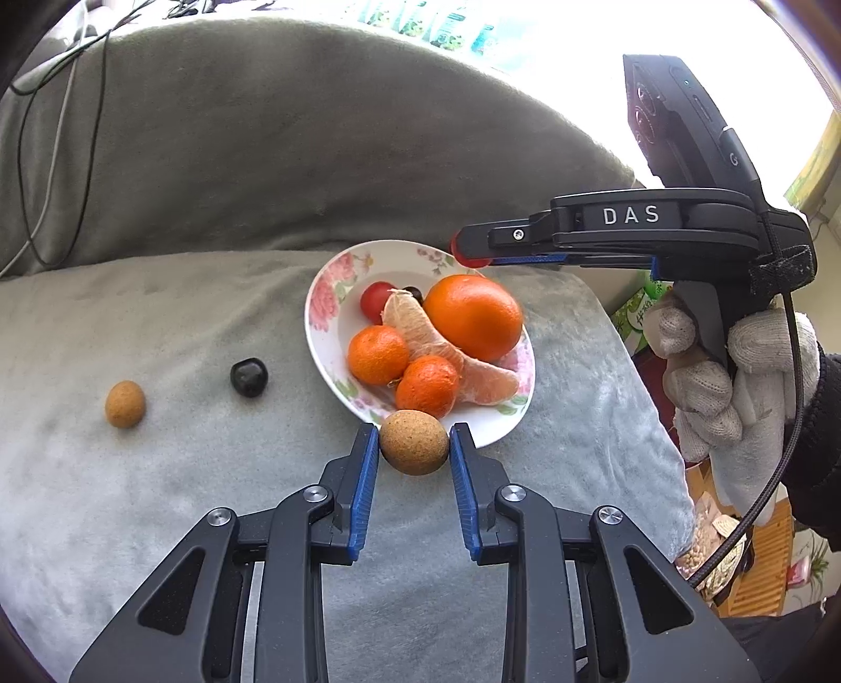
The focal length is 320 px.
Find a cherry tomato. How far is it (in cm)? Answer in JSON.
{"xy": [378, 292], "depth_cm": 23.2}
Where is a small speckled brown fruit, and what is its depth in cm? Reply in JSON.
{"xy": [413, 440], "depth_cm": 11.1}
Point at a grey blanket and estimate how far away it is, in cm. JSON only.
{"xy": [290, 141], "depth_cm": 19.5}
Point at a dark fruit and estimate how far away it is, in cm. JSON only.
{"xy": [249, 375], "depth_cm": 17.4}
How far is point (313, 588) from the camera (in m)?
0.047
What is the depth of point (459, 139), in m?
0.237
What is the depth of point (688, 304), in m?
0.105
